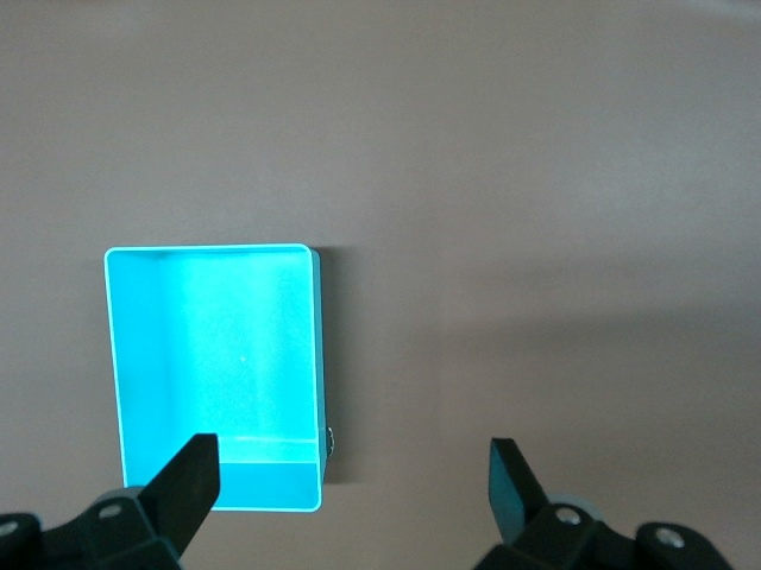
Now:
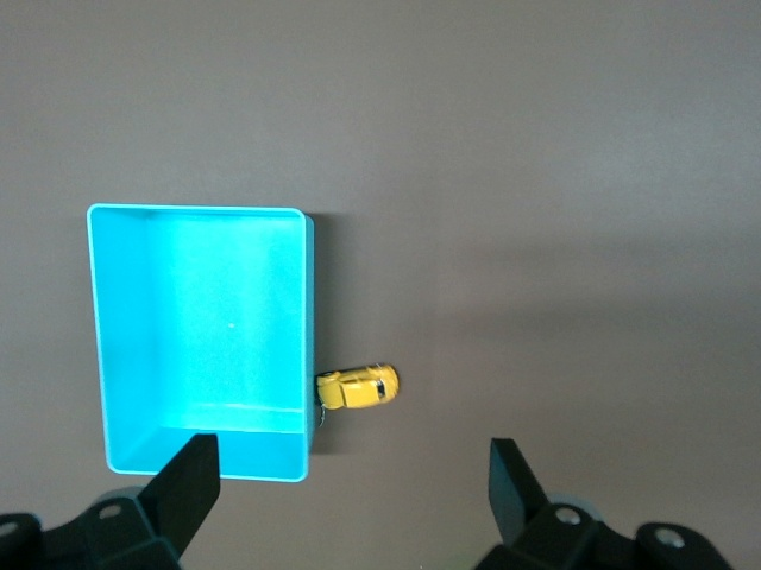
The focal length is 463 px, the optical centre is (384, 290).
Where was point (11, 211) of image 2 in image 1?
[31, 257]
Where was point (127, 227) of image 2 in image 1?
[142, 268]
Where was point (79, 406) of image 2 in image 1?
[94, 444]
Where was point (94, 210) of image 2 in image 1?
[110, 254]
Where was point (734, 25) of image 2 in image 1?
[707, 59]
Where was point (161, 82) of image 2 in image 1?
[172, 131]
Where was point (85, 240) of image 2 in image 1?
[100, 282]
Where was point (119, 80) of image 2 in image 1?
[133, 130]
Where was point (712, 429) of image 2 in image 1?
[720, 444]
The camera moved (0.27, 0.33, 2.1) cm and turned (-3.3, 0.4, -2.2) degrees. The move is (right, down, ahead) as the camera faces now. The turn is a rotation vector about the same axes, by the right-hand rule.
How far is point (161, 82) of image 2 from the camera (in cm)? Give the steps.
Same point in image 1: (172, 131)
Lens distortion: small
Without the rotation = (172, 131) rotated by (3.3, -0.4, 2.2) degrees = (170, 92)
Disparity in y = 92 − 82 = 10 px
Pixels from centre = 92 − 290 = -198 px
Depth = (focal length × move down − pixels from centre × move ahead) ÷ disparity = (463 × 0.33 − (-198) × 2.1) ÷ 10 = (152.79 − (-415.8)) ÷ 10 = 568.59 ÷ 10 = 56.9 cm
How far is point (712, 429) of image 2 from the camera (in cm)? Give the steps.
Same point in image 1: (720, 444)
Lens distortion: small
Without the rotation = (720, 444) rotated by (3.3, -0.4, 2.2) degrees = (704, 427)
Disparity in x = 704 − 712 = -8 px, too small to triangulate
Depth ≈ 62.4 cm
